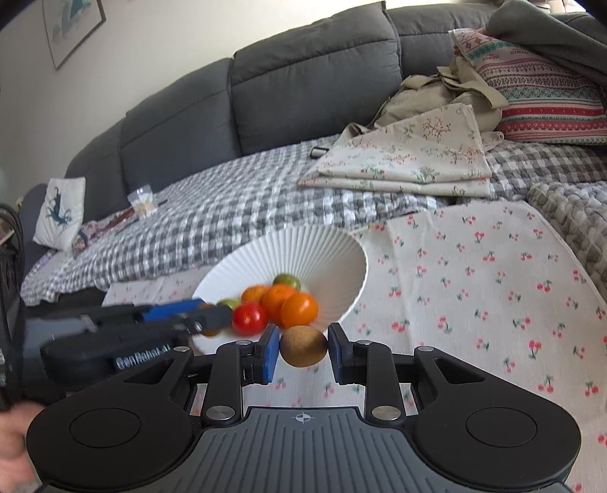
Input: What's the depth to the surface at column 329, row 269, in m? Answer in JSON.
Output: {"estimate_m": 0.323}
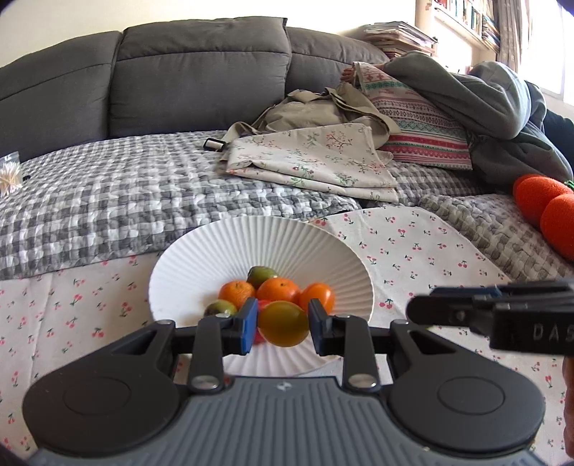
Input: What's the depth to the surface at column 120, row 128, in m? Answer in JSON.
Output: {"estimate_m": 0.643}
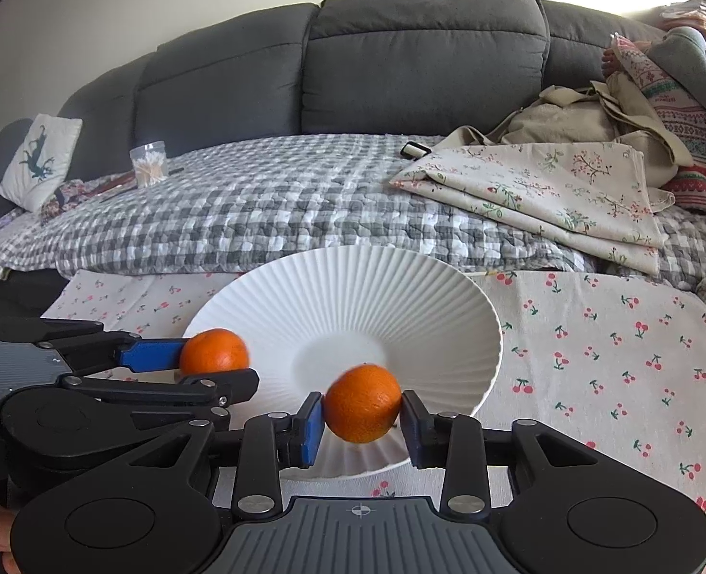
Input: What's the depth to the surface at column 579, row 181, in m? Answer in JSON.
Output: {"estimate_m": 0.377}
